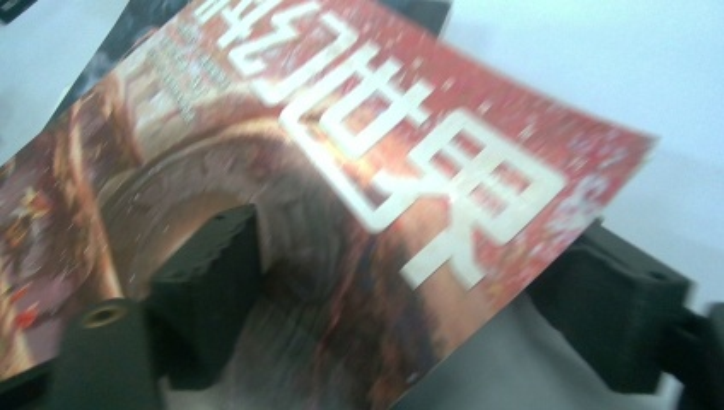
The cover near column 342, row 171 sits 11.6 cm from the camera.
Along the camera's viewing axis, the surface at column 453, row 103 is 11.4 cm out.
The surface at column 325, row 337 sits 9.5 cm from the camera.
